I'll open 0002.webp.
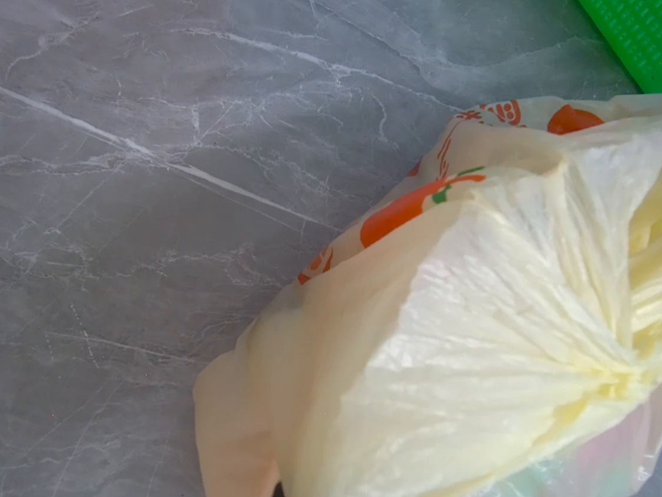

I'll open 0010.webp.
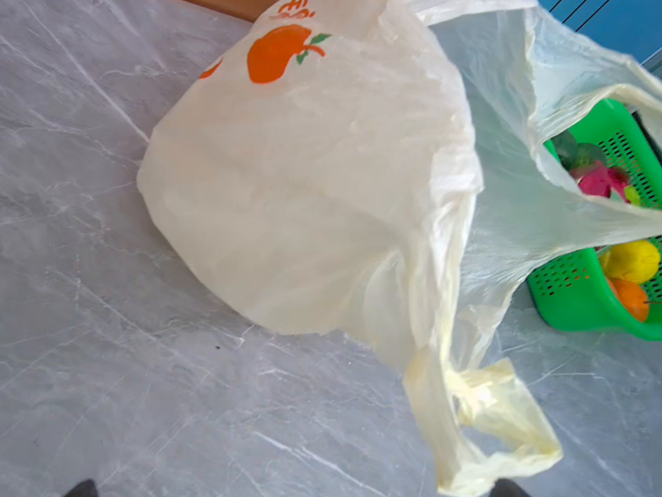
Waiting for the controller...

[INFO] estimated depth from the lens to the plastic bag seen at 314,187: 19 cm.
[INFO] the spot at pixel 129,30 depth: 39 cm.
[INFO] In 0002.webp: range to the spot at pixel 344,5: 36 cm.
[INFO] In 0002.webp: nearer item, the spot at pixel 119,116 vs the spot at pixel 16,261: The spot at pixel 16,261.
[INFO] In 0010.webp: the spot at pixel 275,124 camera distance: 20 cm.
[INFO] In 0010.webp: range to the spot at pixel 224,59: 25 cm.
